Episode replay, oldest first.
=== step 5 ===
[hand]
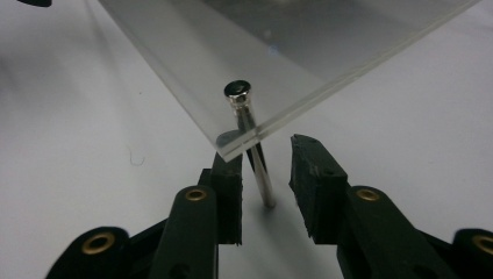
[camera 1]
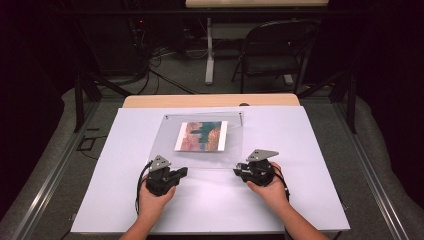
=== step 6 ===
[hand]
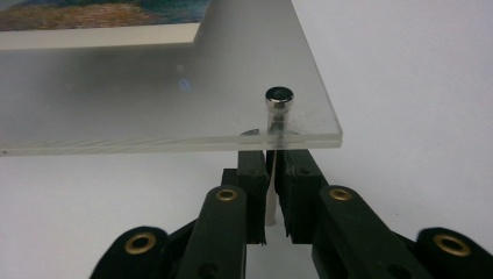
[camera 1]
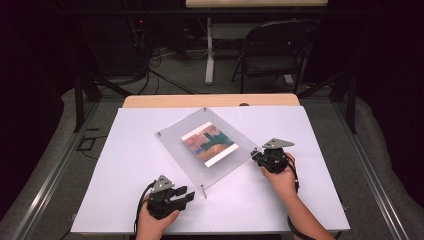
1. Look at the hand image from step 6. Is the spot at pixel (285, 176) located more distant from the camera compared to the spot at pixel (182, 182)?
nope
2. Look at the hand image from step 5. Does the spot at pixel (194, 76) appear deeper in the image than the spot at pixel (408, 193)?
yep
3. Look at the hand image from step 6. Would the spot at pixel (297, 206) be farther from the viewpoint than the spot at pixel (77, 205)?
nope
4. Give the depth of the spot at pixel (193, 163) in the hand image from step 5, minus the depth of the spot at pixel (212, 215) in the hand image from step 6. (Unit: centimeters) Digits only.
7.8
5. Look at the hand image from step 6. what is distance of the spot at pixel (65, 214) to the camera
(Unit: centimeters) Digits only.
12.7
